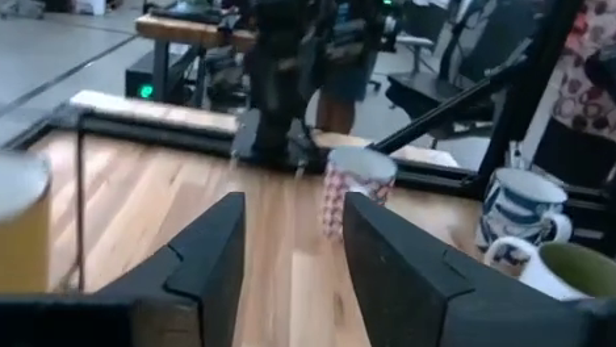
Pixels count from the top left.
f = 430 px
* **required vertical gripper shift to the handle at (511,241), wrist frame:** 20.7 cm down
* **axial distance tip to the handle at (511,241):** 29.9 cm
* **the handle at (511,241) left-right relation to gripper:** Right
